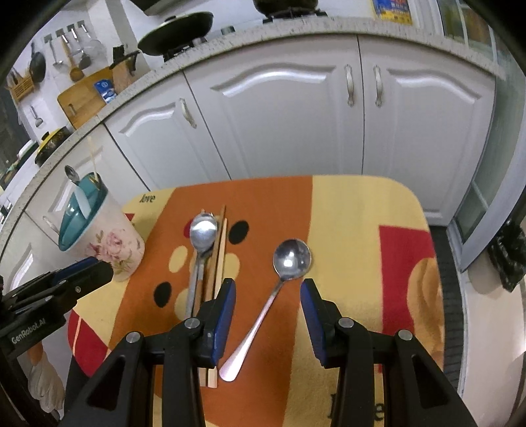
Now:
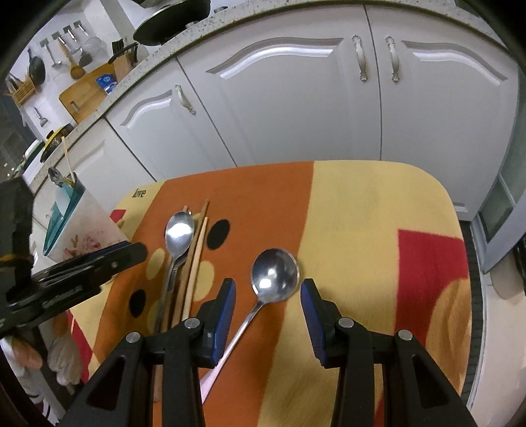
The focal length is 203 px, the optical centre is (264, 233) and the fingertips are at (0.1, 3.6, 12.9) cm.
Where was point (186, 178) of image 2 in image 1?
[198, 186]
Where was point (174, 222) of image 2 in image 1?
[198, 222]
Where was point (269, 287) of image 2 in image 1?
[291, 266]
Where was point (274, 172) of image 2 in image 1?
[281, 184]
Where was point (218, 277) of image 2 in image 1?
[243, 265]
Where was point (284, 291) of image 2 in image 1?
[302, 269]
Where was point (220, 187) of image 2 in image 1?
[234, 194]
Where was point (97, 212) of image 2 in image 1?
[118, 211]
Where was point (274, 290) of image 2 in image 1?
[295, 268]
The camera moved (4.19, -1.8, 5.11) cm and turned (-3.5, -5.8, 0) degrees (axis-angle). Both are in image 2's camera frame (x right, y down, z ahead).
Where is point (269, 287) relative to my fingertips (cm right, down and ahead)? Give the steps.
In image 1: (291, 266)
Lens distortion: small
Without the rotation = (291, 266) rotated by (3.5, 5.8, 0) degrees = (312, 254)
Disparity in x = 312 - 269 = 43 px
Pixels from centre = 312 - 264 = 48 px
Depth = (focal length * move right - pixels from centre * move ahead) / disparity = (203 * 4.19 - 48 * 5.11) / 43 = (850.57 - 245.28) / 43 = 605.29 / 43 = 14.1 cm
Right of the camera: about 0.3 cm
Down from the camera: about 3.9 cm
From the fingertips = (right, down, depth) - fingertips = (0.3, 3.9, 14.1) - (0.1, 3.6, 12.9) = (0.2, 0.3, 1.2) cm
Is that point where the fingertips would close? maybe
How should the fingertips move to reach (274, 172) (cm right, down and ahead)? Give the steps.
In image 1: (281, 184)
Lens distortion: small
Without the rotation = (281, 184) rotated by (3.5, 5.8, 0) degrees = (302, 170)
Disparity in x = 302 - 274 = 28 px
Pixels from centre = 302 - 264 = 38 px
Depth = (focal length * move right - pixels from centre * move ahead) / disparity = (203 * 4.19 - 38 * 5.11) / 28 = (850.57 - 194.18) / 28 = 656.39 / 28 = 23.4 cm
Right of the camera: about 1.2 cm
Down from the camera: about -7.3 cm
From the fingertips = (right, down, depth) - fingertips = (1.2, -7.3, 23.4) - (0.1, 3.6, 12.9) = (1.1, -10.9, 10.5) cm
Is that point where the fingertips would close? no
